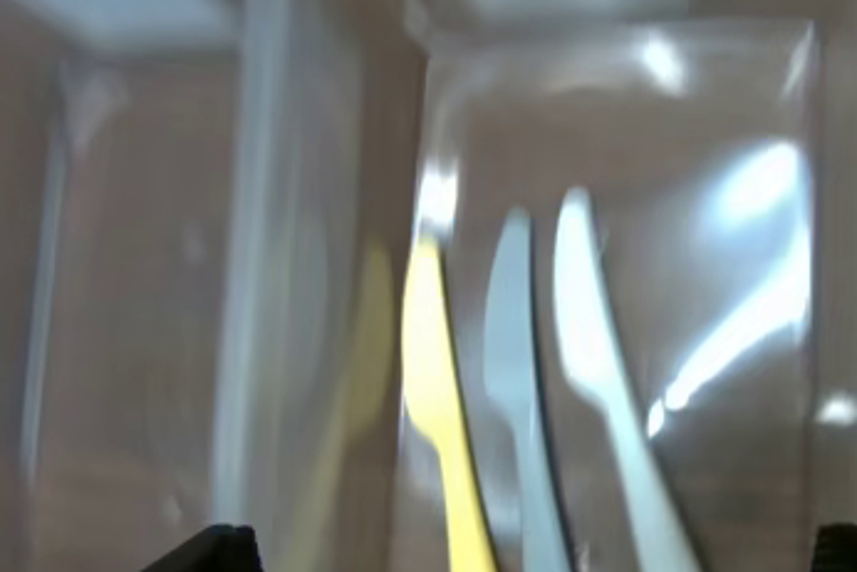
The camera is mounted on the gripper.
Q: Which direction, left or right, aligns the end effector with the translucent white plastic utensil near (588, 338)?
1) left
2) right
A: 2
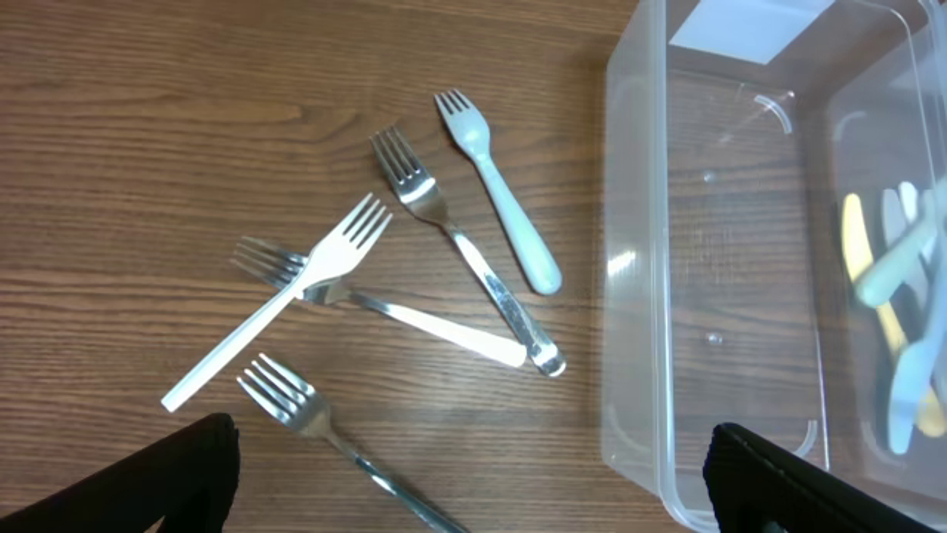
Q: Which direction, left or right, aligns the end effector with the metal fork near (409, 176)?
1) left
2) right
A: 1
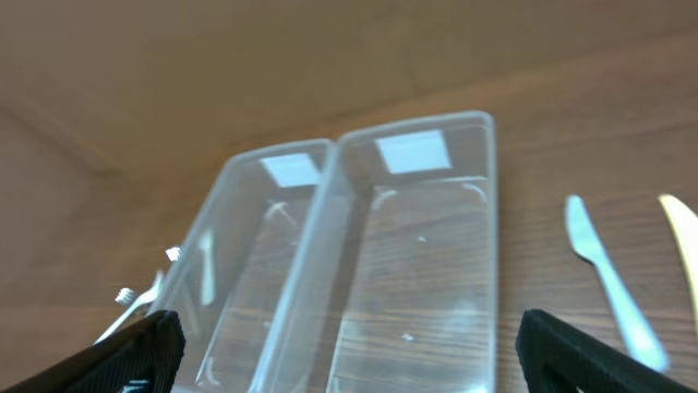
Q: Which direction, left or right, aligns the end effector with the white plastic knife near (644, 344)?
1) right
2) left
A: 1
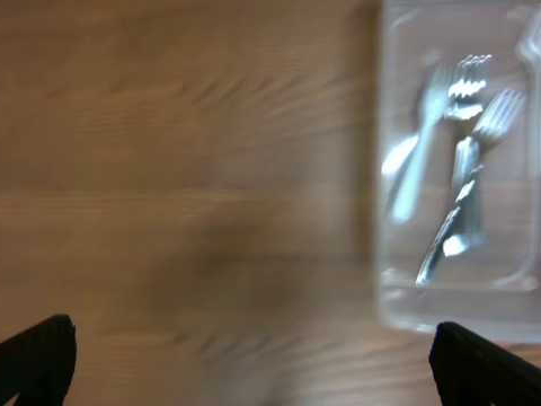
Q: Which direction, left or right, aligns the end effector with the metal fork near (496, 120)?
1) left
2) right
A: 2
